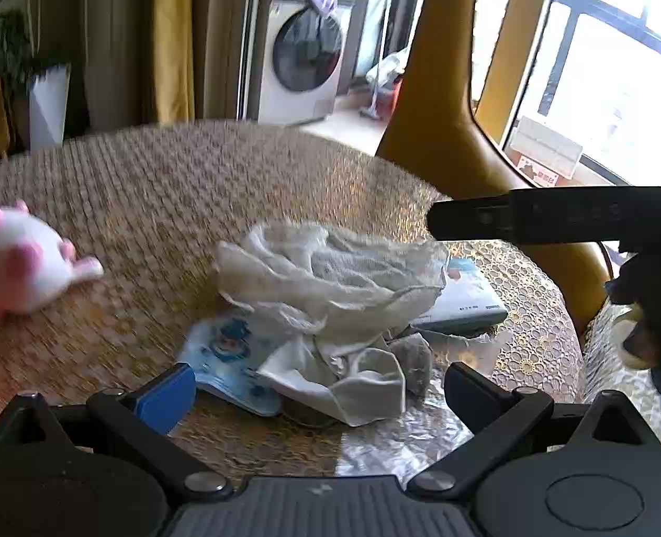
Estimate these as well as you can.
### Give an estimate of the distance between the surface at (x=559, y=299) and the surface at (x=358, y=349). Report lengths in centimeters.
29.4

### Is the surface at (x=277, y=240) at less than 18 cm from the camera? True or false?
false

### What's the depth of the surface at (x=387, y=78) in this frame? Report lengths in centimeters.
235.8

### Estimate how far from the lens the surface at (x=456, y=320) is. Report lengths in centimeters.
34.5

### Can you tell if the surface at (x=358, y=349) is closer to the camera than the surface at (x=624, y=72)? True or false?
true

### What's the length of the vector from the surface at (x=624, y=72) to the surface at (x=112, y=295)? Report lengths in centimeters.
267.8

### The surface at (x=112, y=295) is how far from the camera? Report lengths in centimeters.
32.4

